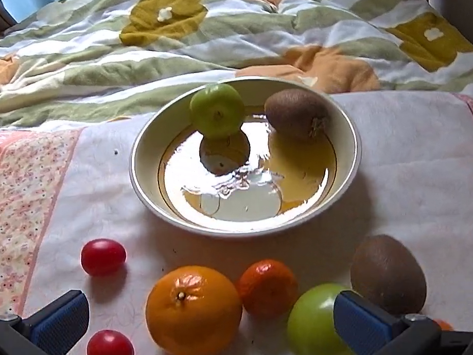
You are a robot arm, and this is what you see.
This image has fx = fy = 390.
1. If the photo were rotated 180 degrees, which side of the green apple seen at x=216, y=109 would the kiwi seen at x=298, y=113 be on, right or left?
left
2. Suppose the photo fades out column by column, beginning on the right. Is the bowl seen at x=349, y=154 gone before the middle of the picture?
yes
